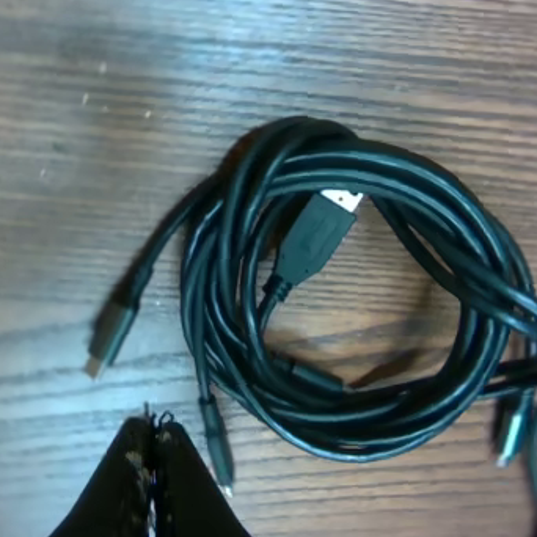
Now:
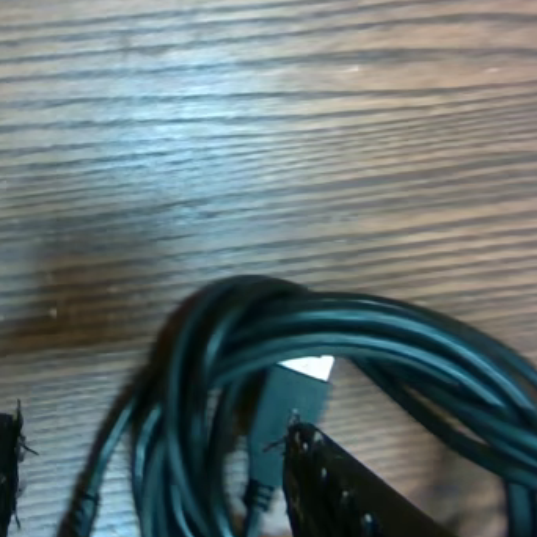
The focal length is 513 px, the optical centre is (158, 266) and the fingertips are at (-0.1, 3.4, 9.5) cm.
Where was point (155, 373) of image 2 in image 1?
[221, 180]
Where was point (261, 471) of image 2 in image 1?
[284, 270]
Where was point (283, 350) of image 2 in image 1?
[327, 180]
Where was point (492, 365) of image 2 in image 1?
[484, 222]
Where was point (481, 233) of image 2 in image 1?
[516, 129]
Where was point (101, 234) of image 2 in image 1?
[200, 56]
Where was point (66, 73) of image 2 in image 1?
out of view
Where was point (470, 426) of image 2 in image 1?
[449, 263]
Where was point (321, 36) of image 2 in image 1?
out of view
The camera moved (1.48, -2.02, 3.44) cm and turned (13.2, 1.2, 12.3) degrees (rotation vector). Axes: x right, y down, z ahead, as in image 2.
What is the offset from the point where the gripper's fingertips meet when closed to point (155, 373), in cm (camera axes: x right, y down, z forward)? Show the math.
Match in image 1: (221, 180)
Lens distortion: small
Without the rotation = (221, 180) rotated by (-13.2, -1.2, -12.3) degrees = (202, 288)
Disparity in y = 288 − 373 = -85 px
Pixels from centre = 288 − 266 = 22 px
Depth = (focal length × move down − pixels from centre × move ahead) ÷ disparity = (513 × (-2.02) − 22 × 3.44) ÷ (-85) = (-1036.26 − 75.68) ÷ (-85) = -1111.94 ÷ (-85) = 13.1 cm
Right of the camera = (x − centre x) × depth ÷ focal length = (155 − 158) × 13.1 ÷ 513 = -0.1 cm
Down from the camera = (y − centre y) × depth ÷ focal length = (373 − 266) × 13.1 ÷ 513 = 2.7 cm
From the fingertips = (right, down, depth) − fingertips = (-0.1, 2.7, 13.1) − (-0.1, 3.4, 9.5) = (0.0, -0.7, 3.6) cm
Between the fingers? no
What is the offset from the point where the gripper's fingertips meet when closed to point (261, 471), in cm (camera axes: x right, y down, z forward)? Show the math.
Match in image 1: (284, 270)
Lens distortion: small
Without the rotation = (284, 270) rotated by (-13.2, -1.2, -12.3) degrees = (286, 363)
Disparity in y = 363 − 471 = -108 px
Pixels from centre = 363 − 266 = 97 px
Depth = (focal length × move down − pixels from centre × move ahead) ÷ disparity = (513 × (-2.02) − 97 × 3.44) ÷ (-108) = (-1036.26 − 333.68) ÷ (-108) = -1369.94 ÷ (-108) = 12.7 cm
Right of the camera = (x − centre x) × depth ÷ focal length = (261 − 158) × 12.7 ÷ 513 = 2.5 cm
Down from the camera = (y − centre y) × depth ÷ focal length = (471 − 266) × 12.7 ÷ 513 = 5.1 cm
From the fingertips = (right, down, depth) − fingertips = (2.5, 5.1, 12.7) − (-0.1, 3.4, 9.5) = (2.6, 1.7, 3.2) cm
Between the fingers? no
